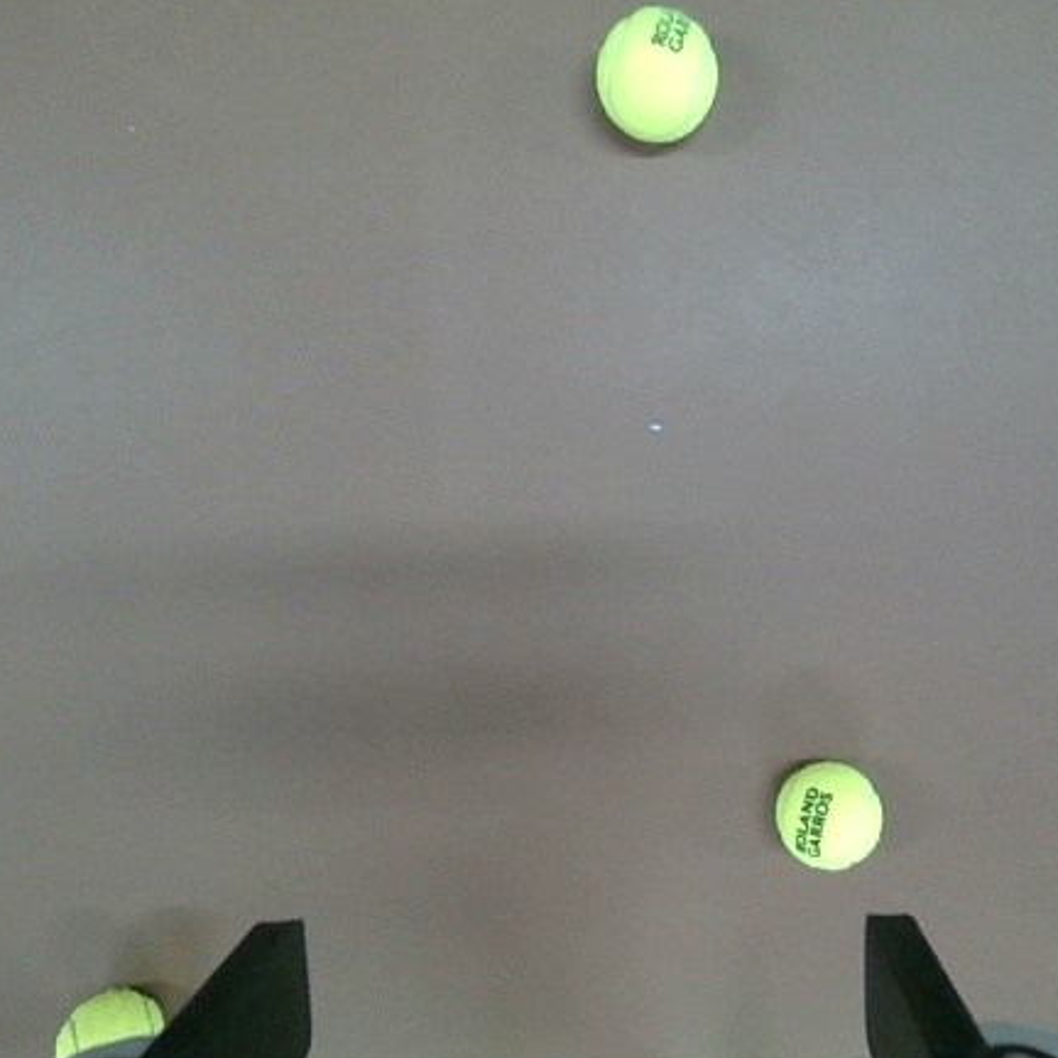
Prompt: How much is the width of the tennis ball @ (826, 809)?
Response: Roughly 66 mm.

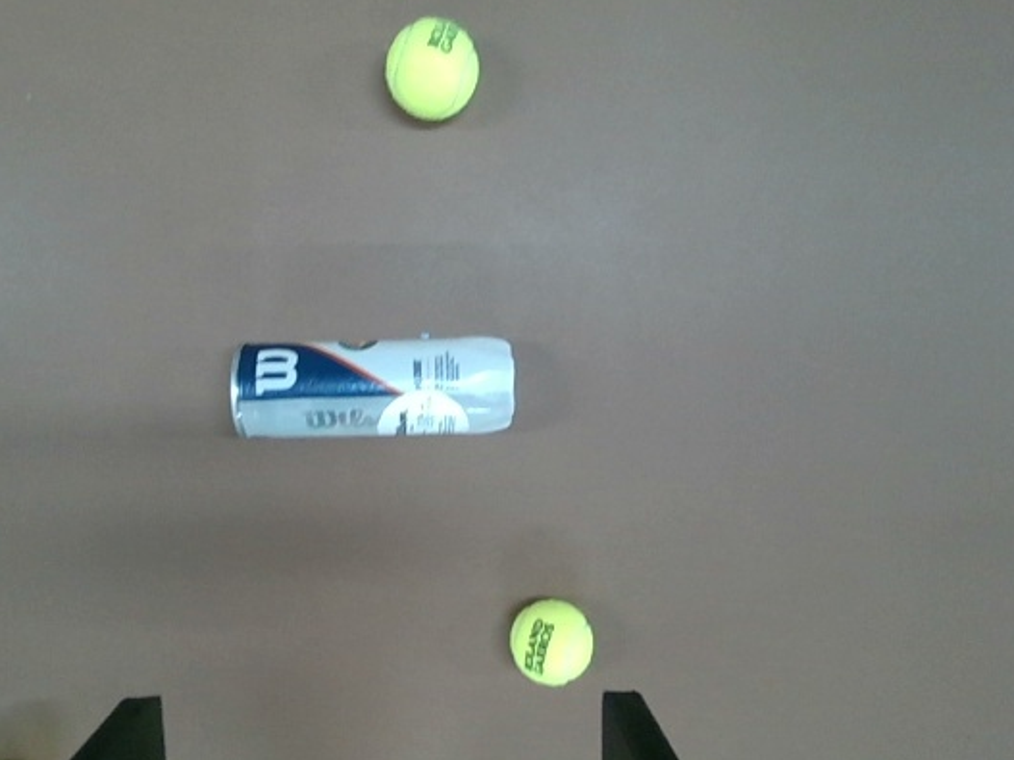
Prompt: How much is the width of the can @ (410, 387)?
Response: Roughly 71 mm.

